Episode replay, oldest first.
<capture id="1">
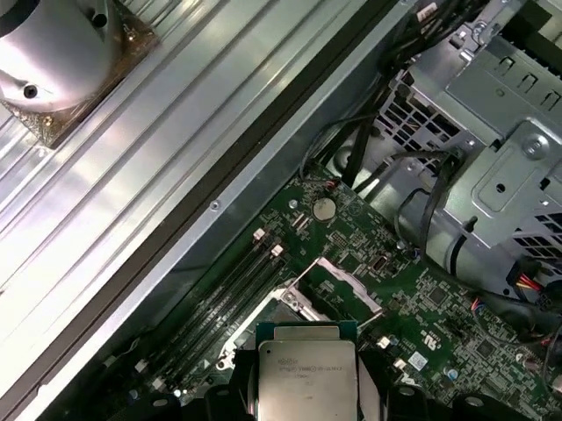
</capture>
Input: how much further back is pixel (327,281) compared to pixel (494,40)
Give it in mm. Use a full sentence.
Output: The camera's distance to pixel (327,281) is greater than its distance to pixel (494,40) by 68 millimetres.
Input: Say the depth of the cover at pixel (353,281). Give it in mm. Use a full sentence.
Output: The camera is separated from the cover at pixel (353,281) by 299 millimetres.
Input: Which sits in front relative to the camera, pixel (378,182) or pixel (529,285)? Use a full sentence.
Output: Of pixel (378,182) and pixel (529,285), the shallower in depth is pixel (529,285).
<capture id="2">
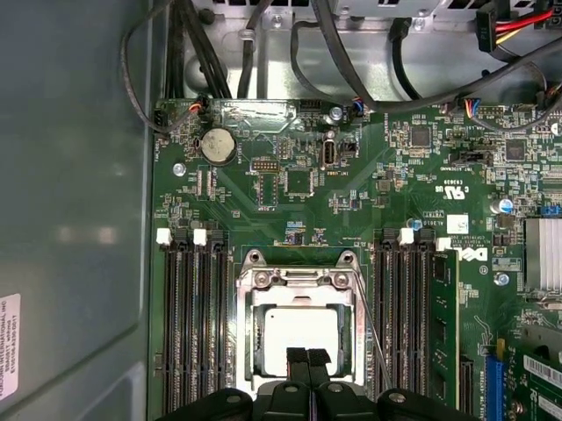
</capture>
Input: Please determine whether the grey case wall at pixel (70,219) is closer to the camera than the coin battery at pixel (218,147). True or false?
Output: true
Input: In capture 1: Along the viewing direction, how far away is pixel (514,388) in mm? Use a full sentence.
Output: Pixel (514,388) has a depth from the camera of 288 millimetres.
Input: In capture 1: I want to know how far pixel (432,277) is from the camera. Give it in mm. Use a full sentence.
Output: The z-distance from the camera to pixel (432,277) is 301 millimetres.
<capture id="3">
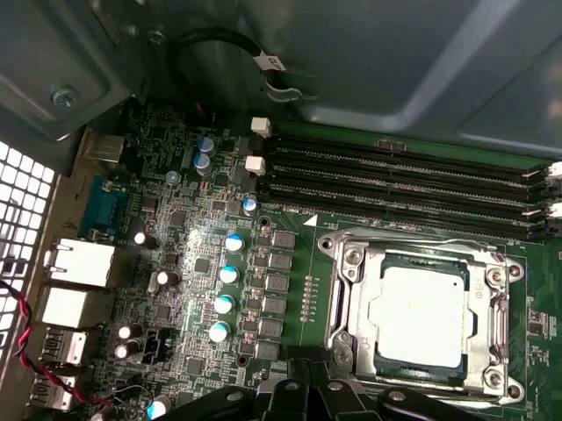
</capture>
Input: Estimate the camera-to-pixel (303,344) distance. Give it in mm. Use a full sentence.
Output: The estimated depth of pixel (303,344) from the camera is 163 millimetres.
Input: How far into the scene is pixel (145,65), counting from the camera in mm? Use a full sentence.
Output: Pixel (145,65) lies at roughly 140 millimetres from the camera.
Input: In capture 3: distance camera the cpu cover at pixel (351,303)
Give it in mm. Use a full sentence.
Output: Looking through the camera, the cpu cover at pixel (351,303) is about 162 millimetres away.
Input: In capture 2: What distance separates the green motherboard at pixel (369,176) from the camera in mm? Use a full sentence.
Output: The distance from the camera to the green motherboard at pixel (369,176) is 210 millimetres.
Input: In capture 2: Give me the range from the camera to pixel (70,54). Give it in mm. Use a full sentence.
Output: Pixel (70,54) lies at roughly 134 millimetres from the camera.
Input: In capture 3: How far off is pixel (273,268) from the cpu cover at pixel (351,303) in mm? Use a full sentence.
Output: The vector from the cpu cover at pixel (351,303) to pixel (273,268) has a length of 40 millimetres.
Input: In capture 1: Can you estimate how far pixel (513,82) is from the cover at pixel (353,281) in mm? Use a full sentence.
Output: From the cover at pixel (353,281) to pixel (513,82) it is 187 millimetres.
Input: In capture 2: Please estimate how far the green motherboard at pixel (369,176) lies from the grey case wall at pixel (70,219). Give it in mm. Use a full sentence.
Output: Measured in 3D, the distance from the green motherboard at pixel (369,176) to the grey case wall at pixel (70,219) is 157 millimetres.
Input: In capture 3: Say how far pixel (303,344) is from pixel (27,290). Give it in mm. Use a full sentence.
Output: Between pixel (303,344) and pixel (27,290), the distance is 116 millimetres.
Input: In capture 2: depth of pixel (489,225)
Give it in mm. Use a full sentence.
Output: Seen from the camera, pixel (489,225) lies at a depth of 209 millimetres.
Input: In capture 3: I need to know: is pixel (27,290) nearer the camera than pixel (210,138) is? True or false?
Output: true
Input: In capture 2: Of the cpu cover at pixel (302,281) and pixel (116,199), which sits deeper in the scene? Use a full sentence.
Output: Checking the cpu cover at pixel (302,281) against pixel (116,199), the farther from the camera turns out to be the cpu cover at pixel (302,281).
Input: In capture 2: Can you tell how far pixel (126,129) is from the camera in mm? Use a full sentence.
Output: The range from the camera to pixel (126,129) is 183 millimetres.
